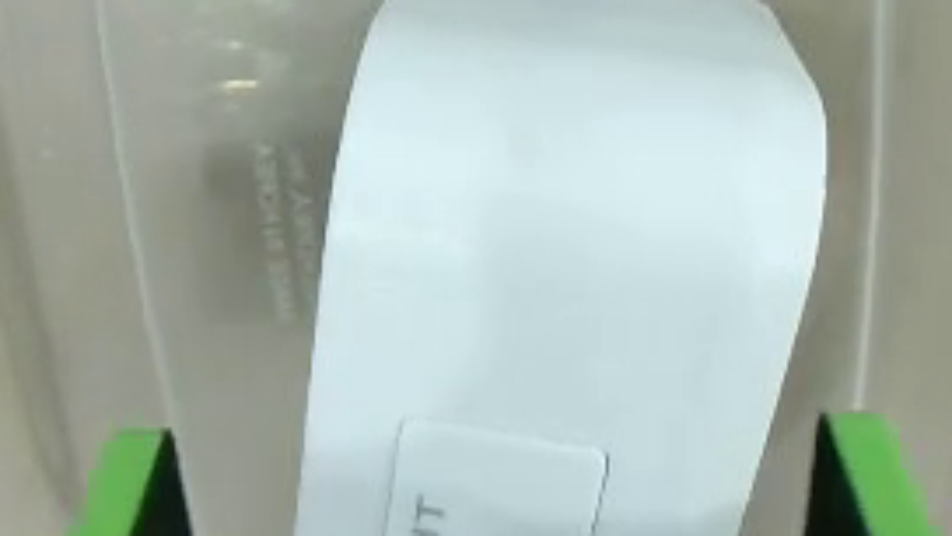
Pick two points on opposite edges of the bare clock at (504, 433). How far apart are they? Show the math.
True size ≈ 4.5 cm
Edge pixels: (310, 409), (758, 466)
Size in pixels = √((758 − 310)² + (466 − 409)²) = 452 px
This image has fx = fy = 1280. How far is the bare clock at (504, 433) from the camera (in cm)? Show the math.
Depth = focal length × true size ÷ size in pixels = 1280 × 4.5 ÷ 452 = 12.7 cm
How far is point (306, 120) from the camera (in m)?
0.193
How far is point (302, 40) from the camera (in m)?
0.188
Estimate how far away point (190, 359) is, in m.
0.207
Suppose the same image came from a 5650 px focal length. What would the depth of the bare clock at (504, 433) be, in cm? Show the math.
Depth = focal length × true size ÷ size in pixels = 5650 × 4.5 ÷ 452 = 56.2 cm
